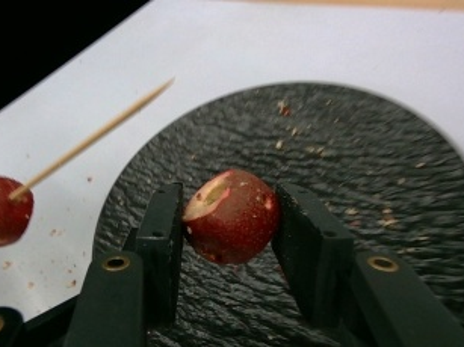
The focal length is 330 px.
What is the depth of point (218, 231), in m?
0.085
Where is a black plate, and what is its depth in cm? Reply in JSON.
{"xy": [325, 138], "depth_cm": 21.1}
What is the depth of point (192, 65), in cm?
35.3
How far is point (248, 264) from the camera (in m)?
0.178
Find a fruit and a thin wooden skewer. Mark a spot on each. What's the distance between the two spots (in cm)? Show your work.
Fruit: at (232, 208), depth ≈ 8.6 cm
Thin wooden skewer: at (154, 94), depth ≈ 34.1 cm
Difference in the image plane ≈ 11.2 cm
Depth difference = 34.1 − 8.6 = 25.5 cm
Straight-line distance = √(difference in the image plane² + depth difference²) = √(11.2² + 25.5²) = 27.9 cm
